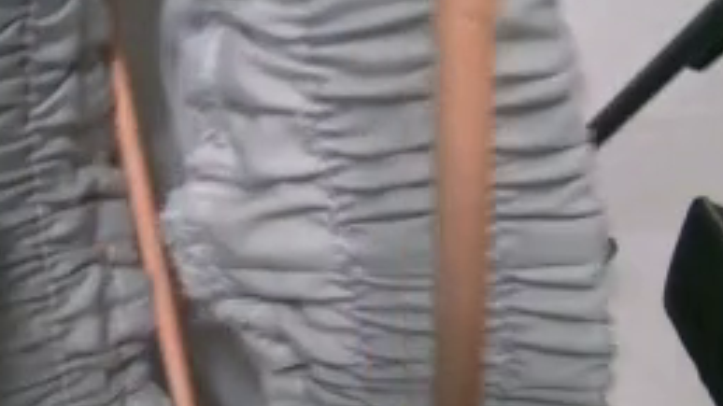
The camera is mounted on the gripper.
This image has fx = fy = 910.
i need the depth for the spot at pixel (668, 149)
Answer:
4.4ft
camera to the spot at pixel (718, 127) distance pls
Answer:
4.6ft
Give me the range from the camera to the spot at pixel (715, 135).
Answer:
4.5ft
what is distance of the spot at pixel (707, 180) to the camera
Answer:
4.4ft
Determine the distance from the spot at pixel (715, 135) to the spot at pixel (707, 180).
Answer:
0.3ft
